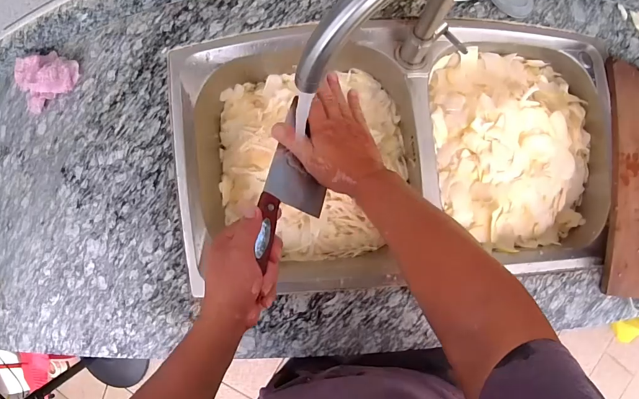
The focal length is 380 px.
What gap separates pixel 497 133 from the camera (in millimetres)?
551

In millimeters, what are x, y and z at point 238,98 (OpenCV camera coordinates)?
(-142, -188, 672)

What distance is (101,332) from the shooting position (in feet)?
1.820

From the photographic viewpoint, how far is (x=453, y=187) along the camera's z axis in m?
0.567

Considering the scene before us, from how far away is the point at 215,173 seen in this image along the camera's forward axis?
640mm

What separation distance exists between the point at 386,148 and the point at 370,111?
78 millimetres

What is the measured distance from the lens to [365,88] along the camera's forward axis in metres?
0.673

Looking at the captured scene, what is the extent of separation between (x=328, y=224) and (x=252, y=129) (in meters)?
0.206

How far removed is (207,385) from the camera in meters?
0.337

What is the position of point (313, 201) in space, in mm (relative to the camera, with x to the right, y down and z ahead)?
(-8, 2, 479)

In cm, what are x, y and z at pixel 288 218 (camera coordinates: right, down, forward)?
(-4.9, 3.1, 61.3)

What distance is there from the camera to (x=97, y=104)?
554mm

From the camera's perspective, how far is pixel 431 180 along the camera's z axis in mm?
565

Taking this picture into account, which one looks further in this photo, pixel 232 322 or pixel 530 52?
pixel 530 52

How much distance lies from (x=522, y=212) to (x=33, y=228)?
86.6 centimetres

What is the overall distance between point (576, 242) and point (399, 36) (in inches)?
18.16

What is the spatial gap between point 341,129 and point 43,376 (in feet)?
5.575

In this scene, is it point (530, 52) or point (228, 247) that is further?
point (530, 52)

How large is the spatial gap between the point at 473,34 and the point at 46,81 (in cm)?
69.4

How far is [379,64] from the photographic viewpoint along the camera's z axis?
0.666 meters
